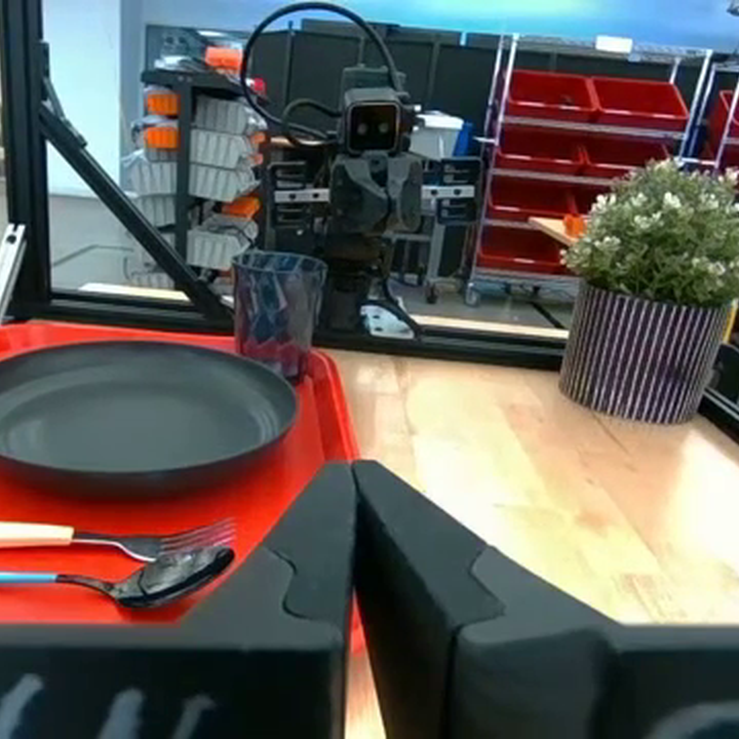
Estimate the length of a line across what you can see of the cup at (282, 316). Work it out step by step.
Actual size ≈ 7.5 cm
Opposite edges: (235, 316), (317, 316)
Size in the image = 317 - 235 = 82 px
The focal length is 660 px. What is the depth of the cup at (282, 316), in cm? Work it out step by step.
Distance from the camera = focal length · actual size / size in the image = 660 · 7.5 / 82 = 60.4 cm
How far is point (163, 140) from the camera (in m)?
2.535
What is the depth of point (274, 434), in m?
0.481
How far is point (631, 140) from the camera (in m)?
3.644
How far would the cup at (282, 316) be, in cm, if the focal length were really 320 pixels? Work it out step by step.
Distance from the camera = focal length · actual size / size in the image = 320 · 7.5 / 82 = 29.3 cm
